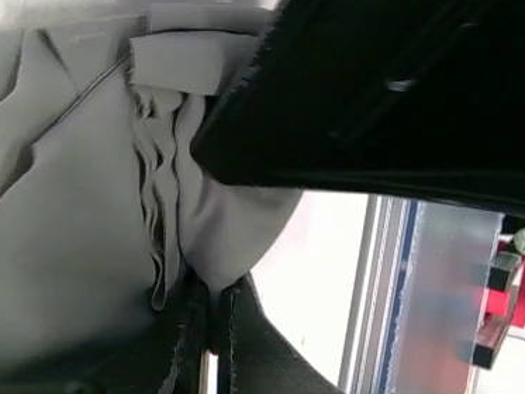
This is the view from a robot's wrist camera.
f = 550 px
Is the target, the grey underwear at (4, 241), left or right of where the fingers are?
For the grey underwear at (4, 241), it's left.

